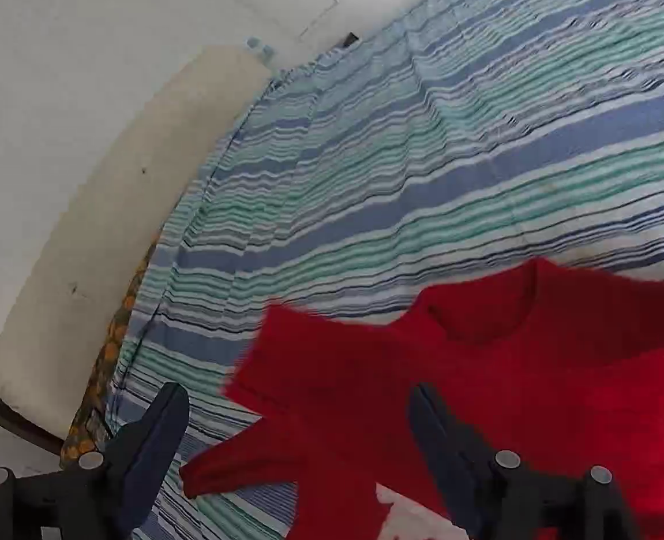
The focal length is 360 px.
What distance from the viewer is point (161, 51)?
48.87 inches

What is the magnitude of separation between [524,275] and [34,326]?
1.101 meters

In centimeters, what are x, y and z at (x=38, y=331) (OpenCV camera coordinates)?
(-81.3, 15.6, 73.6)

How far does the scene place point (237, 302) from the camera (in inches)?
27.05

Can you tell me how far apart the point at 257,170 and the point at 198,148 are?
1.143 ft

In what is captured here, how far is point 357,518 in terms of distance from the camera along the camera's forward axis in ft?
0.845

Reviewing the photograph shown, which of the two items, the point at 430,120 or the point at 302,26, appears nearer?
the point at 430,120

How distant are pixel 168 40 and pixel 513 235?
5.507 ft

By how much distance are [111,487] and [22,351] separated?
1038 millimetres

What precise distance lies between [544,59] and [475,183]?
0.835 ft

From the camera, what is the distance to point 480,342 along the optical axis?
0.282 m

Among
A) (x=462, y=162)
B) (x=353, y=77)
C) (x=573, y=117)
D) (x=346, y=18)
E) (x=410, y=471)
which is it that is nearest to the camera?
(x=410, y=471)

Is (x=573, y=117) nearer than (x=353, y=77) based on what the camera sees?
Yes

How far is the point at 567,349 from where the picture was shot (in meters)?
0.218

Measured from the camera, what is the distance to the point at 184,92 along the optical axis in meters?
1.189

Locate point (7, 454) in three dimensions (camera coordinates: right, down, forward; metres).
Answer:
(-1.079, 0.601, 0.696)

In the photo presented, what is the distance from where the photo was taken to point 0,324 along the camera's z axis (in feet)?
2.189

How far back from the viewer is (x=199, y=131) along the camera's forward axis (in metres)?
1.172

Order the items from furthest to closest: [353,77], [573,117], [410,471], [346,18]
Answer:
[346,18] > [353,77] > [573,117] > [410,471]

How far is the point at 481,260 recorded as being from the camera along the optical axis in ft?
1.084

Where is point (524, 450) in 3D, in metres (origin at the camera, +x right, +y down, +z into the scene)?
(0.138, 0.120, 0.199)

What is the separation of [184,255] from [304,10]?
1.843 metres

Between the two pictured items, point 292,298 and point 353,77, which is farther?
point 353,77
